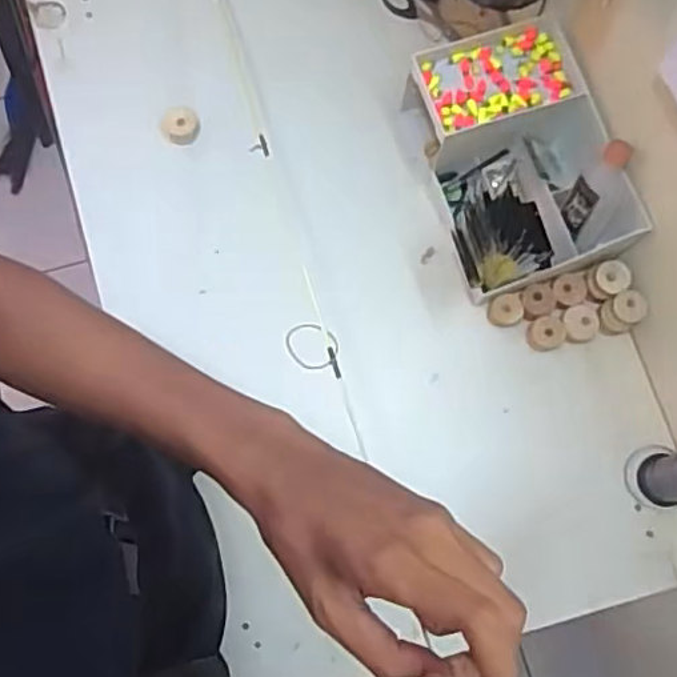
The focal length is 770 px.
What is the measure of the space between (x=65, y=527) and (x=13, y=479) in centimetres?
4.1

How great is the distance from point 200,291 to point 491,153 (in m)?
0.316

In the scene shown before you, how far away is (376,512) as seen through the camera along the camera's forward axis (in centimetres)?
34.2

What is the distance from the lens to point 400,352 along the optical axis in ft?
2.523

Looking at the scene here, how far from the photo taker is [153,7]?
2.757 feet

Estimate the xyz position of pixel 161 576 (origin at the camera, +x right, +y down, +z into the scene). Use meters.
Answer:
(-0.119, 0.160, 0.505)

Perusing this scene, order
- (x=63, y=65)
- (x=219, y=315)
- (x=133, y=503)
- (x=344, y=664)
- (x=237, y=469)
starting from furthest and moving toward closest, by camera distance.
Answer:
(x=63, y=65) → (x=219, y=315) → (x=344, y=664) → (x=133, y=503) → (x=237, y=469)

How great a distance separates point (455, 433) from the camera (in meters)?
0.760

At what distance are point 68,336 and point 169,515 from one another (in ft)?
0.564

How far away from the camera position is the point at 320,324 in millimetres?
765

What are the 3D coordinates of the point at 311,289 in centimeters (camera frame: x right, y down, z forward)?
(-2.8, -4.9, 77.5)

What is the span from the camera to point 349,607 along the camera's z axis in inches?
13.49

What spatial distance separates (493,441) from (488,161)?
10.82 inches

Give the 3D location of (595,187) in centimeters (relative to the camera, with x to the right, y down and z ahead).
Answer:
(22.9, -13.5, 71.2)

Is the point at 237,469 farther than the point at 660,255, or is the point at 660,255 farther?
the point at 660,255

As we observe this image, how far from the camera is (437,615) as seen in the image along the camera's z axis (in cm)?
30.5

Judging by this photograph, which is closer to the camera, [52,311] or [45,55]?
[52,311]

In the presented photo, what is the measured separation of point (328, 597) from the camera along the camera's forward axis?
1.128 feet

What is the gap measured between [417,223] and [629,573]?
0.387m

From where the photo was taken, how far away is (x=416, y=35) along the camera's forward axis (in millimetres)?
847

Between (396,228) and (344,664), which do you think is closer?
(344,664)

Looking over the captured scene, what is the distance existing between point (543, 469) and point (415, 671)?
444 mm

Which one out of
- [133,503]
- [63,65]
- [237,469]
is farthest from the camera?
[63,65]
